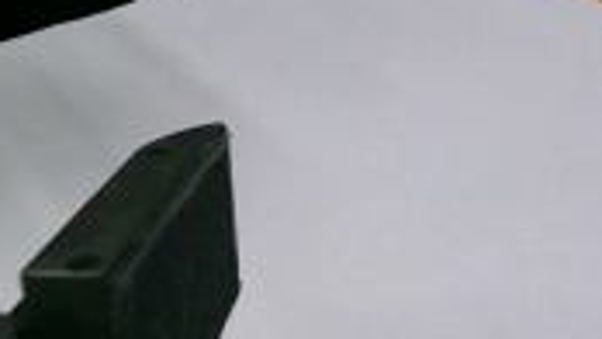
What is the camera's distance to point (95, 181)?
0.441 m

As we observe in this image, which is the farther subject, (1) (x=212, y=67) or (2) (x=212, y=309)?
(1) (x=212, y=67)

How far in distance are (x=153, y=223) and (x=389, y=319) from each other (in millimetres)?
272

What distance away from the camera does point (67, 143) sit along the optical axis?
1.556ft

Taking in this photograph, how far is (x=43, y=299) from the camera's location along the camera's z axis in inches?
2.74

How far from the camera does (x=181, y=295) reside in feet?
0.271

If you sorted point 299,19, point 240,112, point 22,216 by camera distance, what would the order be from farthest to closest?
point 299,19, point 240,112, point 22,216

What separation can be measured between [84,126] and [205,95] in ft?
0.246

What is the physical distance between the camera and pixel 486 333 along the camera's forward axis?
32.1 cm

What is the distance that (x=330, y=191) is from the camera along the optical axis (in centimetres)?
40.8

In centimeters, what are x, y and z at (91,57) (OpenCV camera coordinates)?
(-14.4, -8.0, 55.2)

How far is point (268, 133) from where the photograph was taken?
0.459m

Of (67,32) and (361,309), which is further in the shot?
(67,32)

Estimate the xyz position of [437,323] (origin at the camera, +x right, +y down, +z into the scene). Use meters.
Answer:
(0.061, 0.067, 0.329)

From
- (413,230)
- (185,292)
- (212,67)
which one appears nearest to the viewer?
(185,292)

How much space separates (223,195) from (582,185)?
330 millimetres

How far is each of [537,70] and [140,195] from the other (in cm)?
43.3

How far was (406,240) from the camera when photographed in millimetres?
372

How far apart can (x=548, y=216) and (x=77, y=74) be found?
13.14 inches

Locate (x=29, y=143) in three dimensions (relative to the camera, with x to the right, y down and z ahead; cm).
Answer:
(-16.0, -1.7, 47.9)

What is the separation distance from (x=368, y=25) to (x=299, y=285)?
25.1 centimetres

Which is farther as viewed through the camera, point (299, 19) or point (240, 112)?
point (299, 19)

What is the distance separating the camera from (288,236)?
386 millimetres
